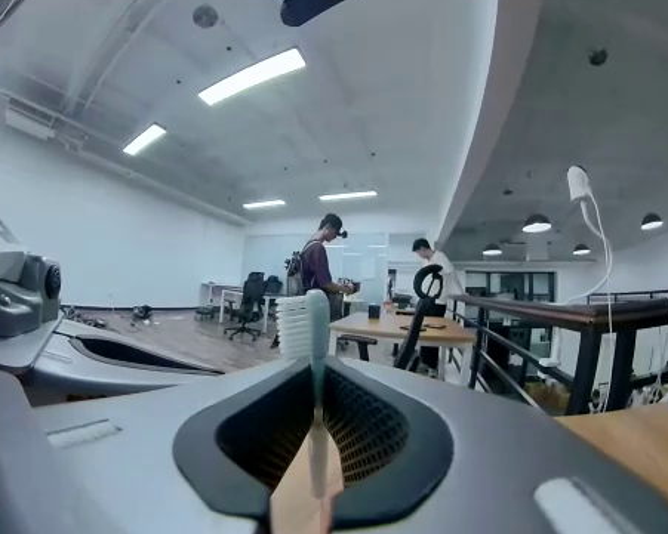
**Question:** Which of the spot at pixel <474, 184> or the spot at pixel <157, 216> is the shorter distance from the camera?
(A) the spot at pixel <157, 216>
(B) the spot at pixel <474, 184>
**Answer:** B

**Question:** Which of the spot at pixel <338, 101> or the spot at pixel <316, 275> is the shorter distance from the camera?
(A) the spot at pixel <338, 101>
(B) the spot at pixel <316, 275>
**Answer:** B

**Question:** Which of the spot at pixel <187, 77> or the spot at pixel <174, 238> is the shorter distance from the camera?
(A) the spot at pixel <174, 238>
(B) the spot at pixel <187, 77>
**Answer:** B

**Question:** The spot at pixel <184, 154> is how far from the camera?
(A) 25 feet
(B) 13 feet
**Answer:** B

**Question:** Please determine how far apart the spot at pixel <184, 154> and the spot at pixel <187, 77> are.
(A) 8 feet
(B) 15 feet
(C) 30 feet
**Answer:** A

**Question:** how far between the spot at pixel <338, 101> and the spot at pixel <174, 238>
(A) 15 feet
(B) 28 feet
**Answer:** A

